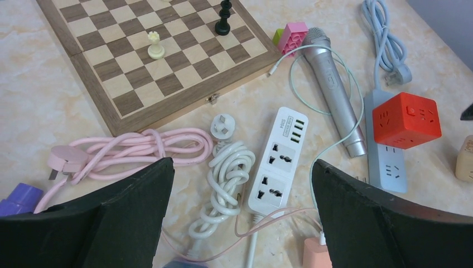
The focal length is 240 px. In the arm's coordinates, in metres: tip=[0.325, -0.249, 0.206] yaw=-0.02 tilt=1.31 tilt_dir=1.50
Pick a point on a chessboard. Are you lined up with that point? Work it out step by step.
Chessboard: at (145, 90)
Going straight down, the gripper lands at: (217, 203)
Gap right in the picture ~ -0.107 m
Gap up in the picture ~ 0.151 m
Picture right, in the arm's axes = (cos(yaw), sin(yaw)) = (cos(-0.02), sin(-0.02)) = (1.000, -0.020)
Picture up, in the arm's axes = (-sin(yaw), cos(yaw)) = (0.020, 1.000)
Move = gap right * picture right + gap up * picture up = -0.107 * (1.000, -0.020) + 0.151 * (0.020, 1.000) = (-0.104, 0.153) m
Goal = tip + move = (0.325, -0.249) + (-0.104, 0.153) = (0.221, -0.096) m
Distance to move = sqrt((-0.104)**2 + 0.153**2) = 0.185 m
Lined up (within 0.02 m)? 0.185 >= 0.02, so no
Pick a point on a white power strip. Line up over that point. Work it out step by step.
White power strip: at (276, 164)
Going straight down, the gripper lands at: (217, 203)
Gap right in the picture ~ 0.079 m
Gap up in the picture ~ 0.054 m
Picture right, in the arm's axes = (cos(yaw), sin(yaw)) = (cos(-0.02), sin(-0.02)) = (1.000, -0.020)
Picture up, in the arm's axes = (-sin(yaw), cos(yaw)) = (0.020, 1.000)
Move = gap right * picture right + gap up * picture up = 0.079 * (1.000, -0.020) + 0.054 * (0.020, 1.000) = (0.080, 0.052) m
Goal = tip + move = (0.325, -0.249) + (0.080, 0.052) = (0.405, -0.197) m
Distance to move = sqrt(0.080**2 + 0.052**2) = 0.095 m
Lined up before moving (within 0.02 m)? 0.095 >= 0.02, so no
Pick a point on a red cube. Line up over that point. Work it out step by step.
Red cube: at (406, 122)
Going straight down, the gripper lands at: (217, 203)
Gap right in the picture ~ 0.244 m
Gap up in the picture ~ 0.104 m
Picture right, in the arm's axes = (cos(yaw), sin(yaw)) = (cos(-0.02), sin(-0.02)) = (1.000, -0.020)
Picture up, in the arm's axes = (-sin(yaw), cos(yaw)) = (0.020, 1.000)
Move = gap right * picture right + gap up * picture up = 0.244 * (1.000, -0.020) + 0.104 * (0.020, 1.000) = (0.246, 0.099) m
Goal = tip + move = (0.325, -0.249) + (0.246, 0.099) = (0.571, -0.150) m
Distance to move = sqrt(0.246**2 + 0.099**2) = 0.265 m
Lined up before moving (within 0.02 m)? 0.265 >= 0.02, so no
